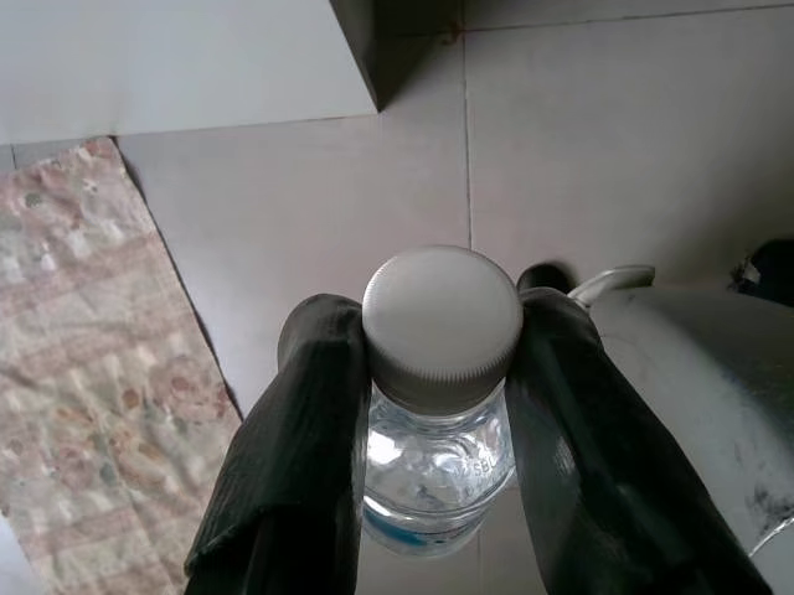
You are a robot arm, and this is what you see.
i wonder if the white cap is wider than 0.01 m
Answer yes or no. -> Yes.
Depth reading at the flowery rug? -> Approximately 0.719 m.
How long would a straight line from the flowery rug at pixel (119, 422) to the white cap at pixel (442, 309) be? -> Approximately 0.778 m.
